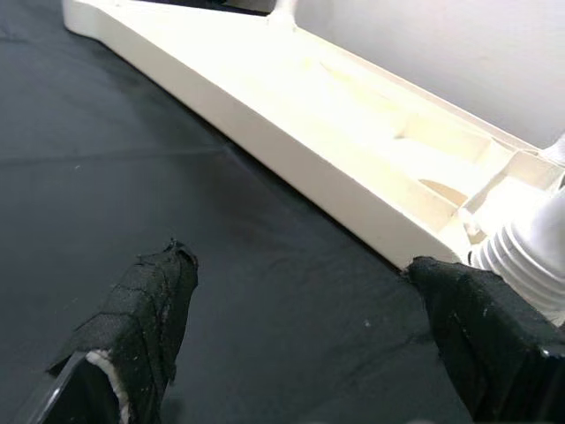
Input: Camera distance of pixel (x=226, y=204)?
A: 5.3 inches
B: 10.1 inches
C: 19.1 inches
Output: B
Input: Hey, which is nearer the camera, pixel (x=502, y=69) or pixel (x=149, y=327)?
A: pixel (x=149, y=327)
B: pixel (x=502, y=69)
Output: A
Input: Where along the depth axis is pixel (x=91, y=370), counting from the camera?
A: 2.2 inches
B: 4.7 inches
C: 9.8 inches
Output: A
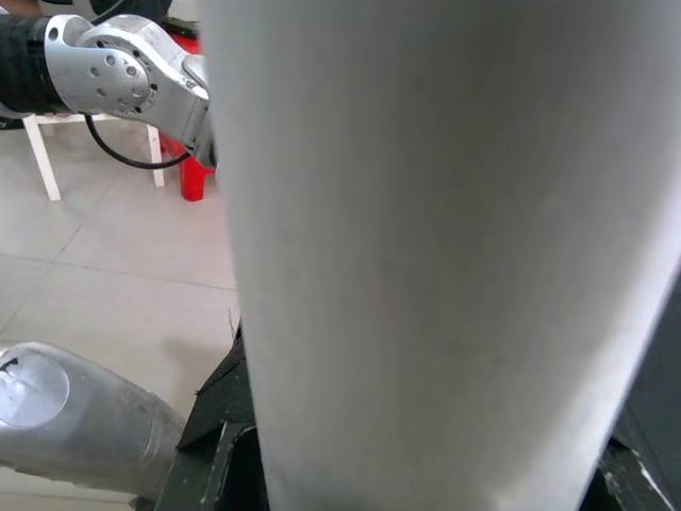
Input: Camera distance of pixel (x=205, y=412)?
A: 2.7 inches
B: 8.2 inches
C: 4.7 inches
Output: A
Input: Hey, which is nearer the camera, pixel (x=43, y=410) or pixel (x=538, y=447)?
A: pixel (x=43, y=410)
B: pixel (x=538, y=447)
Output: B
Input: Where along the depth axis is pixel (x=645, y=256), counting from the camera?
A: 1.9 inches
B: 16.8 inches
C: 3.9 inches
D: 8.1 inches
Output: A
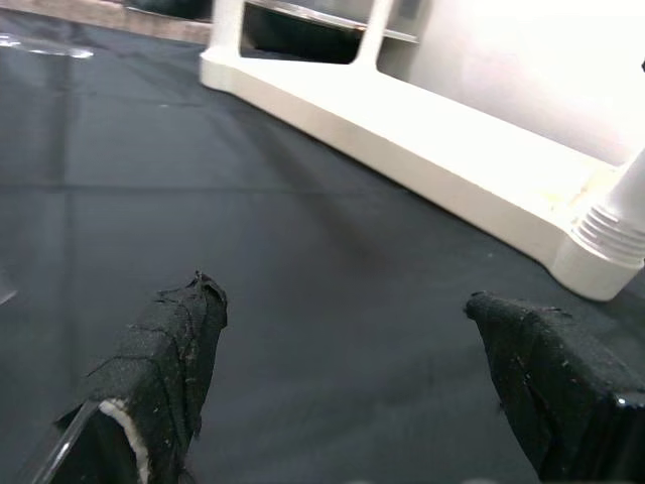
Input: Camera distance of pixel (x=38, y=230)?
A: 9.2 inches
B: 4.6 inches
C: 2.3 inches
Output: A
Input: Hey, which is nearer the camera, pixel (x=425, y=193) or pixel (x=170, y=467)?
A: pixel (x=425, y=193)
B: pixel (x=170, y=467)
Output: B
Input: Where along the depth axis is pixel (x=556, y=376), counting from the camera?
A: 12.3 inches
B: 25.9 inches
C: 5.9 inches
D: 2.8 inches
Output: D
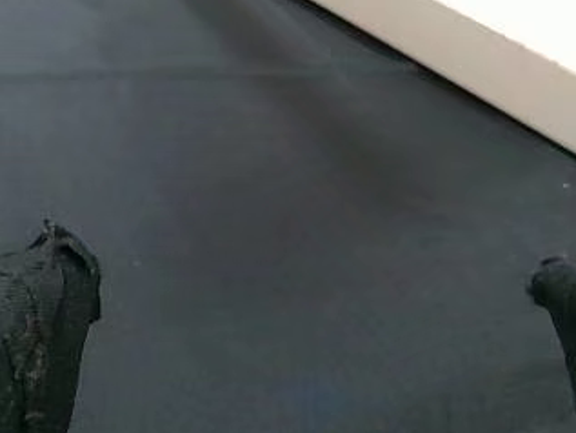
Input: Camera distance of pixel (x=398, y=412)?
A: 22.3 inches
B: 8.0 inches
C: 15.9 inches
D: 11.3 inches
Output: B
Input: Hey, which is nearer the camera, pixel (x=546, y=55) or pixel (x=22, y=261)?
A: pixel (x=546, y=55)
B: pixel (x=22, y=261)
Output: B
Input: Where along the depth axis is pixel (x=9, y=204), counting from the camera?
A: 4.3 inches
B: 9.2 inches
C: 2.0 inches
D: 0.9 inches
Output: B
